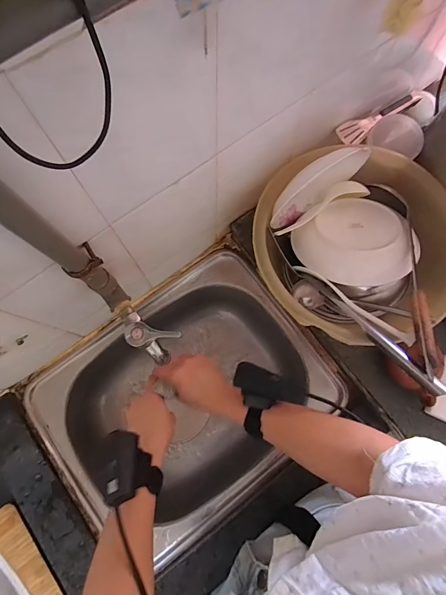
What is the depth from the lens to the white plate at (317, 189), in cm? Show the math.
Opposite edges: (270, 226), (369, 148)
Real span across the line of sight ≈ 20.4 cm
Apparent span = √((369 − 270)² + (226 − 148)²) = 126 px
Focal length ≈ 350 px
Distance from the camera = focal length × real span ÷ apparent span = 350 × 20.4 ÷ 126 = 56.7 cm
